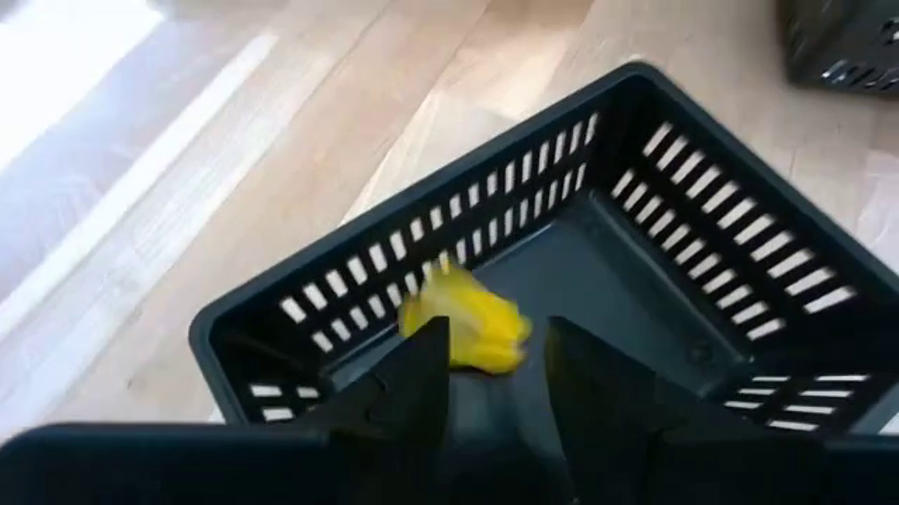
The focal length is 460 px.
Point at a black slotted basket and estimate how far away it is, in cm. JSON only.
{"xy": [613, 212], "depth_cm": 18.0}
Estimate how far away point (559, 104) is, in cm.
13.6
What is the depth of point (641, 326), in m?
0.165
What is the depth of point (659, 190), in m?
0.159
